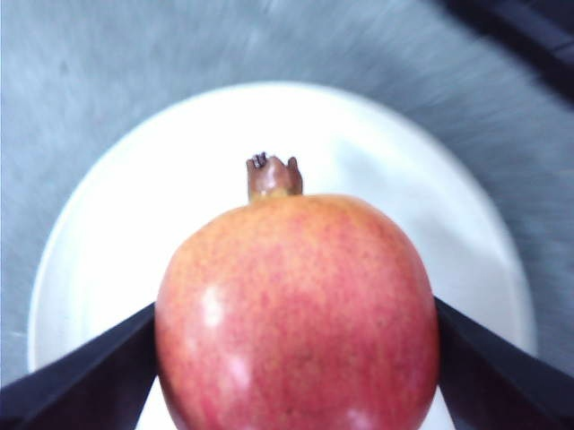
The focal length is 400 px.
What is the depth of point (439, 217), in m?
0.164
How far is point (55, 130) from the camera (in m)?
0.216
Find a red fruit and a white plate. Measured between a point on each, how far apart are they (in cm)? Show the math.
Red fruit: at (296, 317), depth ≈ 8.0 cm
White plate: at (174, 174), depth ≈ 19.1 cm
Offset across the image ≈ 6.9 cm
Depth offset = 19.1 − 8.0 = 11.1 cm
Total distance = √(offset across the image² + depth offset²) = √(6.9² + 11.1²) = 13.1 cm
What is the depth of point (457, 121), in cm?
18.2
